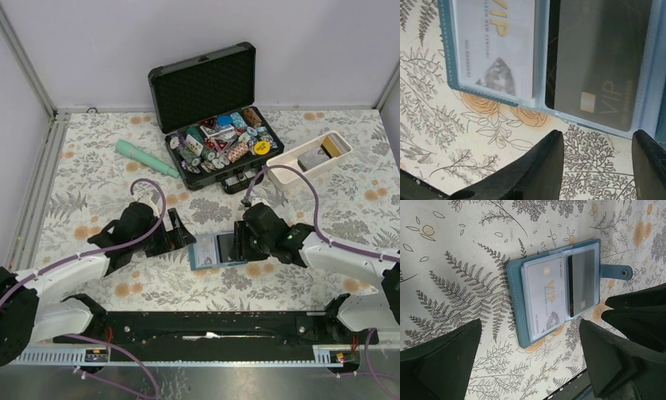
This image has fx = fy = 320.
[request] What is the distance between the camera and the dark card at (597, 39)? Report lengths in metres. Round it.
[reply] 0.16 m
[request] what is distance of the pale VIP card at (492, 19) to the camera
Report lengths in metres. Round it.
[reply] 0.19 m
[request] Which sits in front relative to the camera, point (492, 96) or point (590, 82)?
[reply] point (590, 82)
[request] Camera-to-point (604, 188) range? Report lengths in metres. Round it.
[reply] 0.20 m
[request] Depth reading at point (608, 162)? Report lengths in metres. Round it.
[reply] 0.19 m
